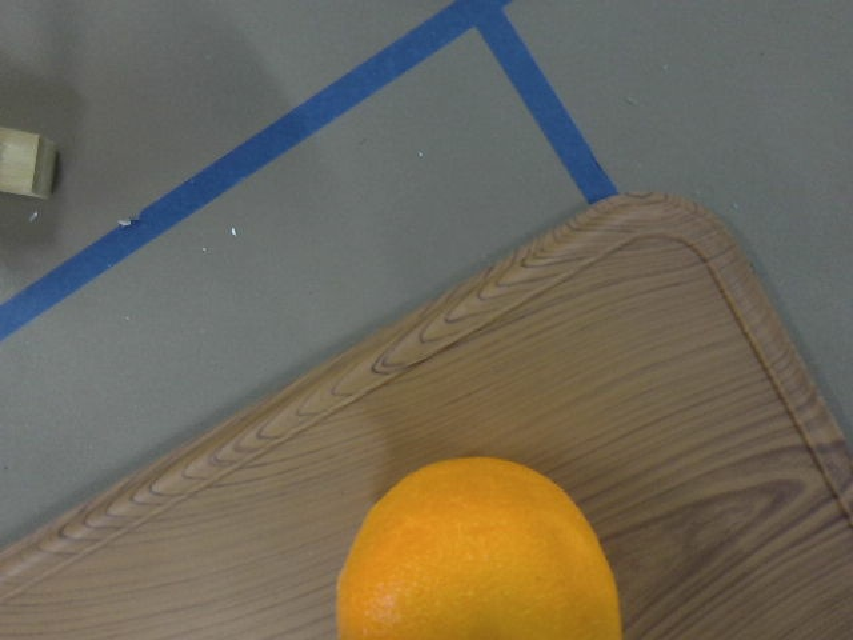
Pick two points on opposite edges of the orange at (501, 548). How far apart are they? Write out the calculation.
True size: about 6.4 cm
Edges: (351, 548), (601, 548)
Size in the image = 601 - 351 = 250 px
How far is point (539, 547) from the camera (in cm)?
14.5
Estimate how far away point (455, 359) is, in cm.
19.1
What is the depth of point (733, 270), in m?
0.190
